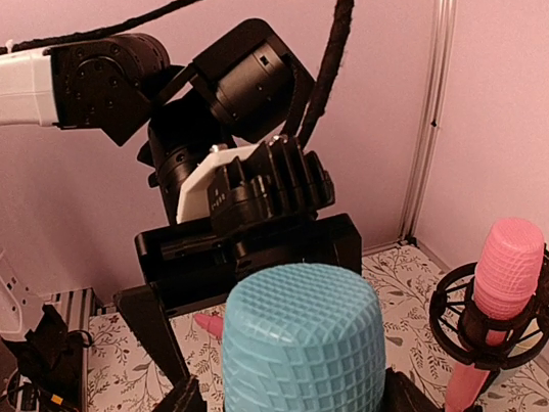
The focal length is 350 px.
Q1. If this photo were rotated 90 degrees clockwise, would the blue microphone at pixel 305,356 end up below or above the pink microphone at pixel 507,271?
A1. above

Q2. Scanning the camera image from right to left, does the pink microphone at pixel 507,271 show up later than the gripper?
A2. no

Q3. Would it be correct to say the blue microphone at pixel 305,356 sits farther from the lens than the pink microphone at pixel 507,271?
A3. no

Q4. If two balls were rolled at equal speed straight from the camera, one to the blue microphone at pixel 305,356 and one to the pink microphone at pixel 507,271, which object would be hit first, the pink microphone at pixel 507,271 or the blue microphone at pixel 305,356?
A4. the blue microphone

